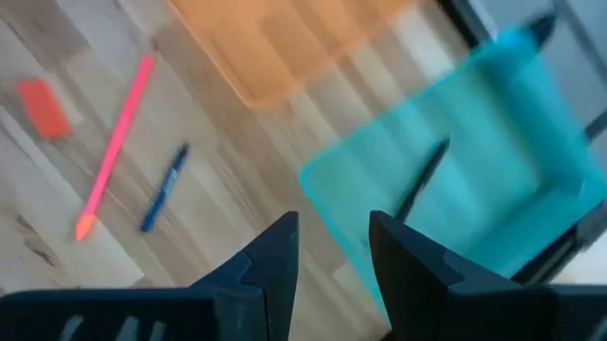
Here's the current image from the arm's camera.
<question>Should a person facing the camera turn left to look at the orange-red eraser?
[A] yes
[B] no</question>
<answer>[B] no</answer>
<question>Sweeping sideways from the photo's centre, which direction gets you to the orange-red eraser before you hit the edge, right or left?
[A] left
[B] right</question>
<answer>[A] left</answer>
